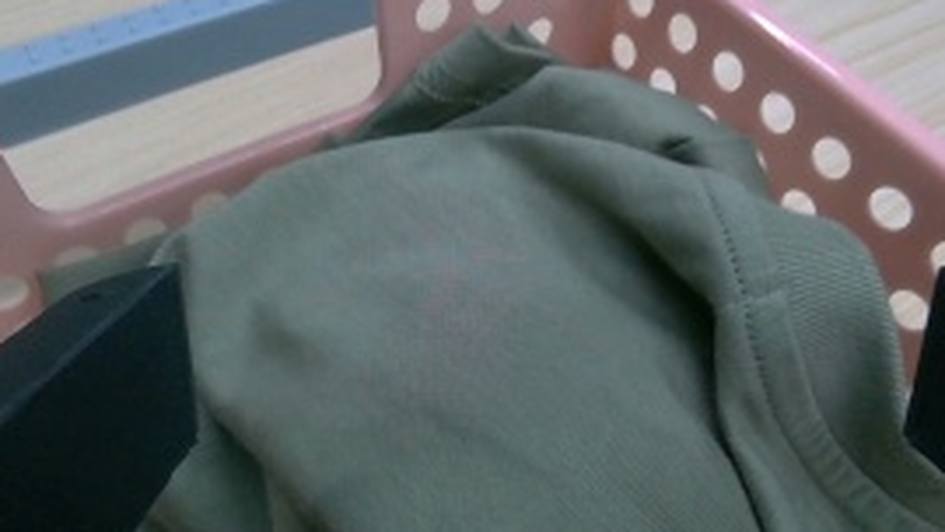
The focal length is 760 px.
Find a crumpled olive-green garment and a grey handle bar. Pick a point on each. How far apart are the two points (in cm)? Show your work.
Crumpled olive-green garment: at (512, 348), depth ≈ 13.4 cm
Grey handle bar: at (169, 40), depth ≈ 14.4 cm
Offset across the image ≈ 8.6 cm
Depth offset = 14.4 - 13.4 = 1.0 cm
Straight-line distance = √(offset across the image² + depth offset²) = √(8.6² + 1.0²) = 8.7 cm
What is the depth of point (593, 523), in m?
0.115
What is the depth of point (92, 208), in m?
0.161
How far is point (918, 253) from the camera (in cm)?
14.4
